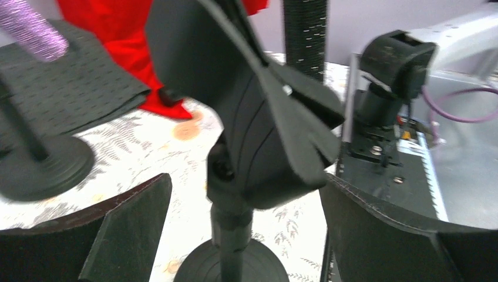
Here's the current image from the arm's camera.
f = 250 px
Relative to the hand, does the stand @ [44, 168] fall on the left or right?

left

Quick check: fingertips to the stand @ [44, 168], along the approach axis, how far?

approx. 93 millimetres

